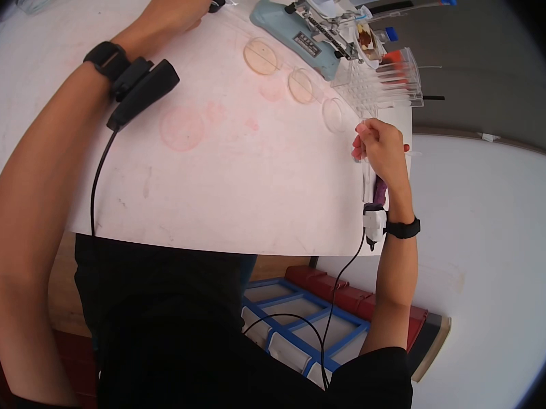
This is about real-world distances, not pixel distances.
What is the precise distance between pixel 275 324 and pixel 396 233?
2.494ft

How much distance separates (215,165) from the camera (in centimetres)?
23.0

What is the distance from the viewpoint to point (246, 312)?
0.941 m

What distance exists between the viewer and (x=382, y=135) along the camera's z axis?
27.6 centimetres

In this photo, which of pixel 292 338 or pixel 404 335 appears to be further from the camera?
pixel 292 338

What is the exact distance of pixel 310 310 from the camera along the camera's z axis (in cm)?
103.6

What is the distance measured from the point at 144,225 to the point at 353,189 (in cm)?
41.7

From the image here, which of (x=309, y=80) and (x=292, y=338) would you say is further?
(x=292, y=338)

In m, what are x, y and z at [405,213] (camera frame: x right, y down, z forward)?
(0.207, 0.012, 0.280)

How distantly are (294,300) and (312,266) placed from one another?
1.979 feet

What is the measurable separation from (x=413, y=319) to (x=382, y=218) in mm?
901

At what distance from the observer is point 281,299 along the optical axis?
1.138 meters

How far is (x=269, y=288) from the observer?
4.065 ft

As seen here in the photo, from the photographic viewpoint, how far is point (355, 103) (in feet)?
1.330

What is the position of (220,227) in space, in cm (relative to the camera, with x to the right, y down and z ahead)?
(-6.3, 2.8, 24.5)

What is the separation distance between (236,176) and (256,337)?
0.930 meters

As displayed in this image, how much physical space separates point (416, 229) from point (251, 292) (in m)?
1.060

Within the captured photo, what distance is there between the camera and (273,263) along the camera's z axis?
1416 mm

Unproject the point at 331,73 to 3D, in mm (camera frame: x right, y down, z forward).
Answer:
(111, -241, 323)

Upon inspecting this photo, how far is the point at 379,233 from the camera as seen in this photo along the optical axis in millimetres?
316
